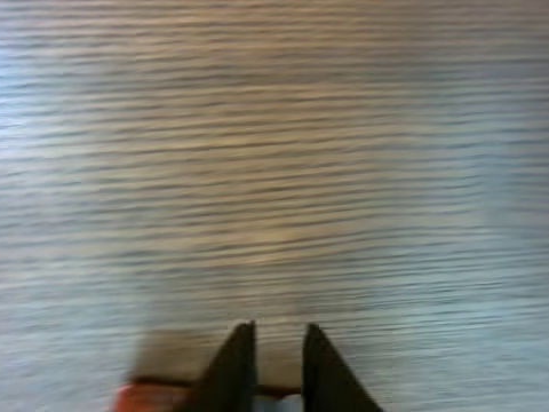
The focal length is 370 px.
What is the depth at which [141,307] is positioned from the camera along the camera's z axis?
11.6 centimetres

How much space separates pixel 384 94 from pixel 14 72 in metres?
0.098

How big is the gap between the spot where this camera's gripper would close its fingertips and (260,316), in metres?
0.026

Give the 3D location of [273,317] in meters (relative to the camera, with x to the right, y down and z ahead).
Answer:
(0.000, 0.036, 0.121)

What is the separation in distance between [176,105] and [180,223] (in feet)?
0.110

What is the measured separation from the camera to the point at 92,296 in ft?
0.371

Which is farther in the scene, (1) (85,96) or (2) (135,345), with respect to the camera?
(2) (135,345)

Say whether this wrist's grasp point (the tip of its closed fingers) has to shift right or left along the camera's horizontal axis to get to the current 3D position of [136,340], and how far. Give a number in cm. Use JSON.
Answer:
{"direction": "left", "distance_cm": 4.5}

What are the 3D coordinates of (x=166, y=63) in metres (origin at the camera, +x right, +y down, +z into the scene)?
(-0.028, -0.037, 0.097)

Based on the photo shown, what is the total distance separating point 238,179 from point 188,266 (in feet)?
0.102

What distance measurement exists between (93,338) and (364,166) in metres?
0.100

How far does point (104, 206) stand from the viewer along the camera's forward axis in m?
0.106

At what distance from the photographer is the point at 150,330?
0.118m

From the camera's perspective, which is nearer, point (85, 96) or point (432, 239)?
point (85, 96)

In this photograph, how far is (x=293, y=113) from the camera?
0.339ft

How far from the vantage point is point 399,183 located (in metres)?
0.112

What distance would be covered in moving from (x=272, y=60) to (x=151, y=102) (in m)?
0.034

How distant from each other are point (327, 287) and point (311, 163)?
0.134 feet

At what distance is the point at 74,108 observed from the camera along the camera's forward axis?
9.8 cm

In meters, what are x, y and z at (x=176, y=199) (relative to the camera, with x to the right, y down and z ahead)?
(-0.028, -0.002, 0.107)

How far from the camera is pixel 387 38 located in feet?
0.328

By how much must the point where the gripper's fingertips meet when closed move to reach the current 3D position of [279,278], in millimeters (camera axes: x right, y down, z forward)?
(1, -12, 22)

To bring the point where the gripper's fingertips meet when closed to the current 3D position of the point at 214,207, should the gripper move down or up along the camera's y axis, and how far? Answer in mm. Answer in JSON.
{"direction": "up", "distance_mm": 34}

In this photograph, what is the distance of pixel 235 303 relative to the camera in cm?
11.8
